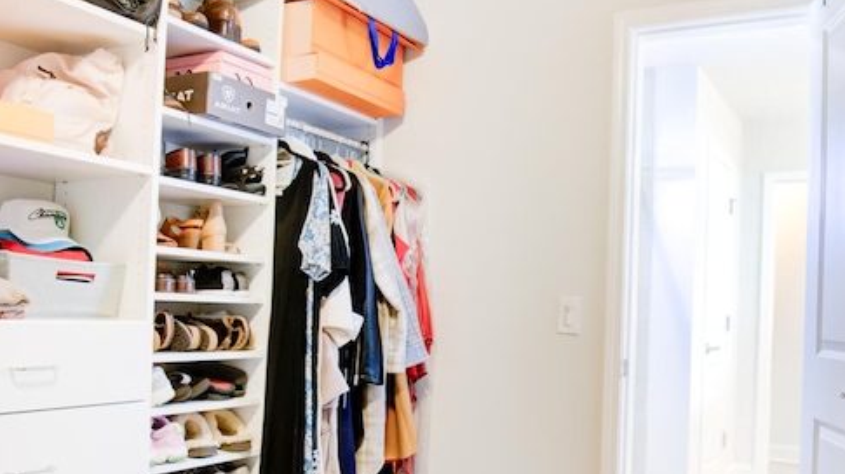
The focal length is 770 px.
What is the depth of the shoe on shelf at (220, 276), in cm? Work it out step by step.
Opposite edges: (194, 278), (247, 279)
Real span ≈ 17.2 cm
Span in the image = √((247 - 194)² + (279 - 278)²) = 53 px
Distance from the camera = focal length · real span / span in the image = 770 · 17.2 / 53 = 249.9 cm
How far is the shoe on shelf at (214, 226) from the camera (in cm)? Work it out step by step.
Opposite edges: (216, 201), (213, 251)
Real span ≈ 15.1 cm
Span in the image = √((216 - 213)² + (251 - 201)²) = 50 px
Distance from the camera = focal length · real span / span in the image = 770 · 15.1 / 50 = 232.5 cm
